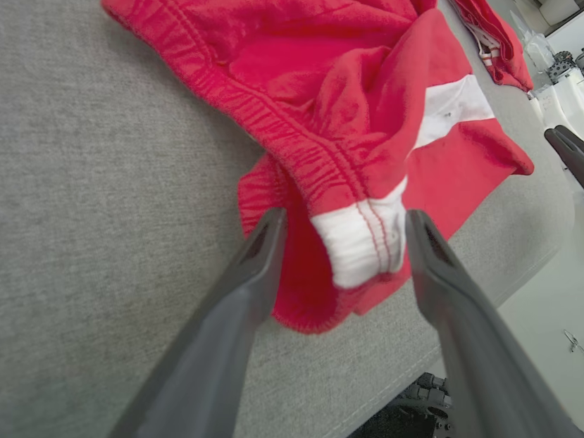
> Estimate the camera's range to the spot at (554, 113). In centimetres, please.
166.3 centimetres
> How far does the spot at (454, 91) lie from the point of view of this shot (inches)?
9.6 inches
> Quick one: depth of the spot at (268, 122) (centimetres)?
12.5 centimetres
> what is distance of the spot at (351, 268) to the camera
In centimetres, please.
9.7 centimetres
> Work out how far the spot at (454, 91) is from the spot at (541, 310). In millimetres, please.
1180 millimetres
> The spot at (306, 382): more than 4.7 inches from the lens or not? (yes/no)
yes
